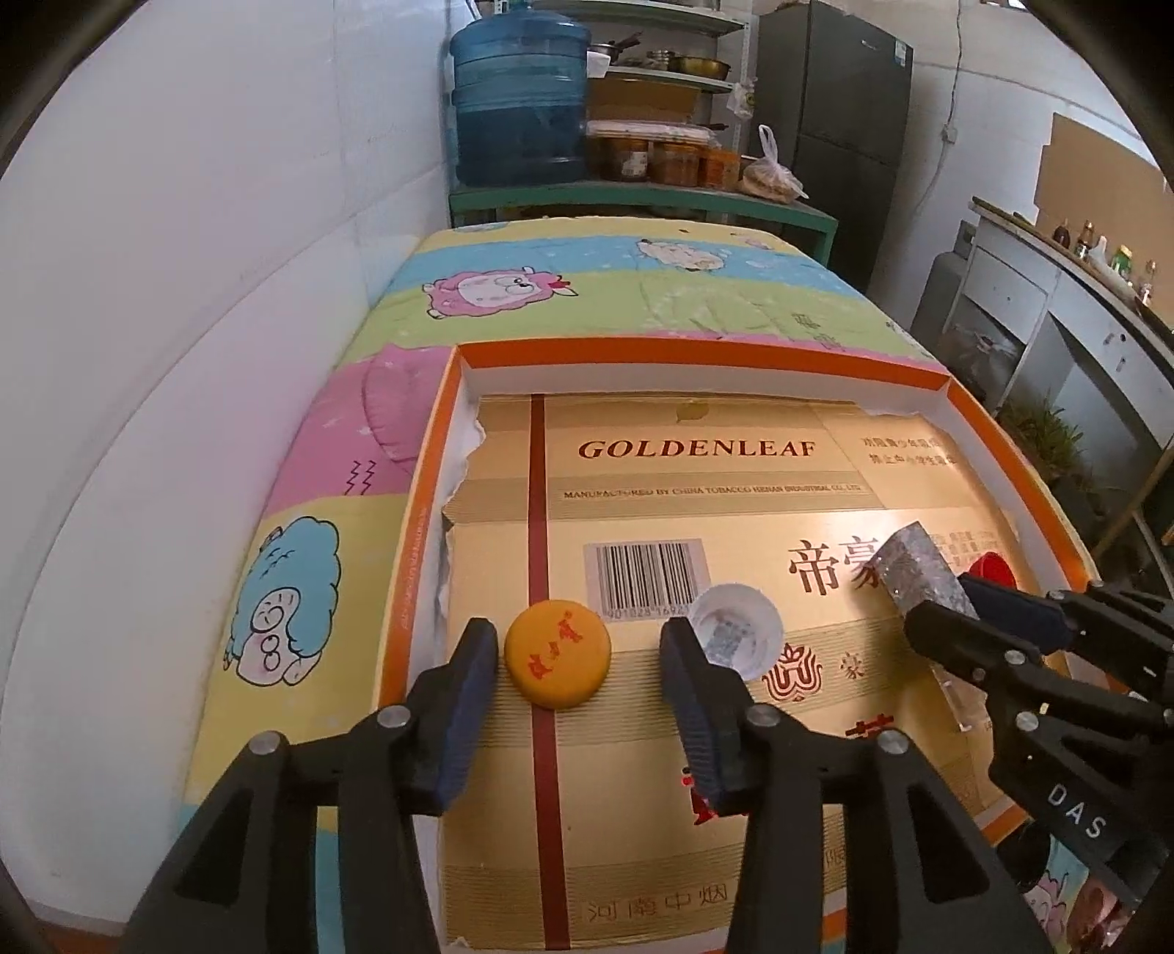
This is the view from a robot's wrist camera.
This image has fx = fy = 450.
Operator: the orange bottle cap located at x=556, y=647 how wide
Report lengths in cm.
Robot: 3 centimeters
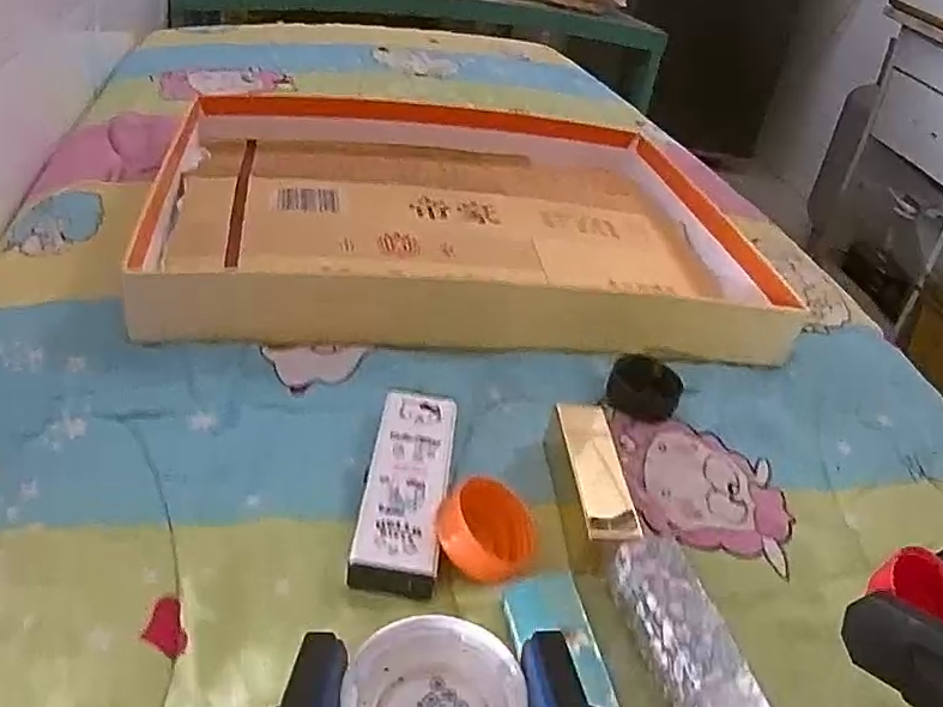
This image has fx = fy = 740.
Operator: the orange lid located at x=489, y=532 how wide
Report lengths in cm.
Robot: 3 centimeters
